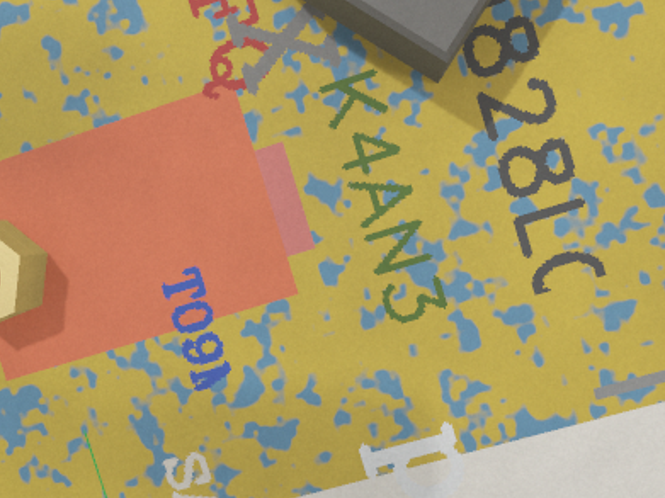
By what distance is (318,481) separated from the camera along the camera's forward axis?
127mm

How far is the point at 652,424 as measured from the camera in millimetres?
121

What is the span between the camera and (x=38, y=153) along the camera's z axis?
0.128m

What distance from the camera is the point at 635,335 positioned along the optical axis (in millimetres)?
121

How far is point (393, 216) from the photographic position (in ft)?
0.403

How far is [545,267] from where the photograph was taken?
12.1 centimetres

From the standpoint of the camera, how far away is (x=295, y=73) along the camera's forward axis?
12.3cm
